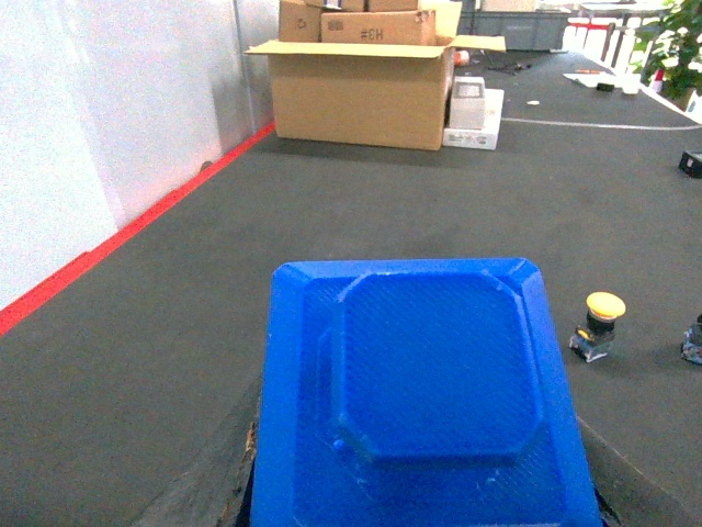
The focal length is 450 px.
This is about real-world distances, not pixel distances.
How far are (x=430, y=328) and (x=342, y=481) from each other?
25 mm

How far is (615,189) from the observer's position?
97.0 centimetres

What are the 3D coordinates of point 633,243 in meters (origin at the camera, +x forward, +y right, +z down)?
(0.774, 0.475, -0.056)

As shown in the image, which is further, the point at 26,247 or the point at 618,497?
the point at 26,247

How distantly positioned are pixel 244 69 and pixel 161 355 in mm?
966

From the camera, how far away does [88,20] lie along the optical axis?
720mm

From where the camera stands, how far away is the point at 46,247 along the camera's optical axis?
69.9 cm

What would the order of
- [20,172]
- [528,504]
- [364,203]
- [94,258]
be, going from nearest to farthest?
1. [528,504]
2. [20,172]
3. [94,258]
4. [364,203]

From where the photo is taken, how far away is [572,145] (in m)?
1.217

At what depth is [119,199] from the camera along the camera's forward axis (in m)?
0.834

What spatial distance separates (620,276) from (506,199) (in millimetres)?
305

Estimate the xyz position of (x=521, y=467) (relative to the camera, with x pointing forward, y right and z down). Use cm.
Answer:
(6.2, 2.2, 2.7)

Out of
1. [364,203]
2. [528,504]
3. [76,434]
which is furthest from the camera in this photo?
[364,203]

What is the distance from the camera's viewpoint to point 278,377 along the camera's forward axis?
0.065m

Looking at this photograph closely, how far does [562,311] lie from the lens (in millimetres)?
610

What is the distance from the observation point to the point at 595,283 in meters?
0.670

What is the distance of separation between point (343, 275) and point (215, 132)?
118.2 cm

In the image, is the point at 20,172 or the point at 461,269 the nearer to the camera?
the point at 461,269

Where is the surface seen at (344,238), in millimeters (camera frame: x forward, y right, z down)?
(796, -31, -65)

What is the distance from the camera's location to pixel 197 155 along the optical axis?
106.5 centimetres

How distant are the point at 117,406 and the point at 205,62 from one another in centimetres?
87.5

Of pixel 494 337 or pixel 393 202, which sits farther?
pixel 393 202

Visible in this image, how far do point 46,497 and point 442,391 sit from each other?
48.8cm
